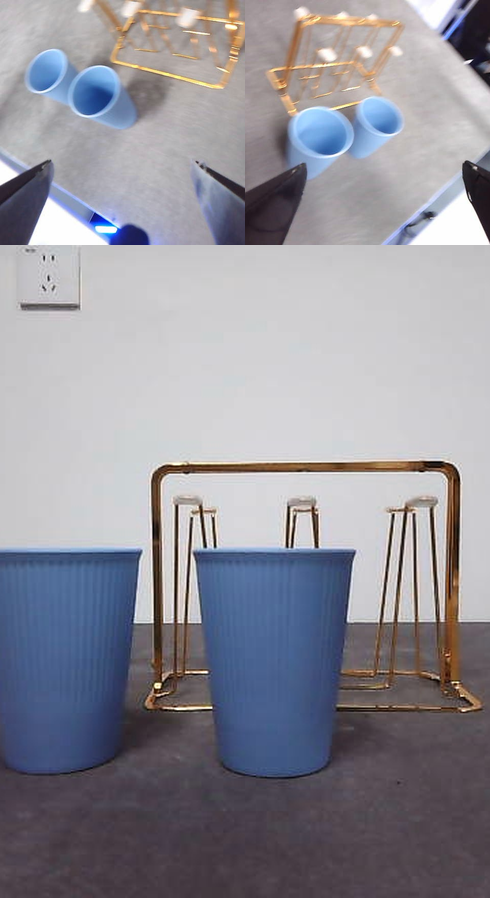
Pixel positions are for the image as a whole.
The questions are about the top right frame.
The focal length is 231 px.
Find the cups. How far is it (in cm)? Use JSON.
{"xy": [320, 135], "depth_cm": 37.9}
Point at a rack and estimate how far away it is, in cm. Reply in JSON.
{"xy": [349, 20], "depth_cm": 39.8}
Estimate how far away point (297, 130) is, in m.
0.33
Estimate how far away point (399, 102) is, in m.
0.61
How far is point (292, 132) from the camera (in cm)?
30.0
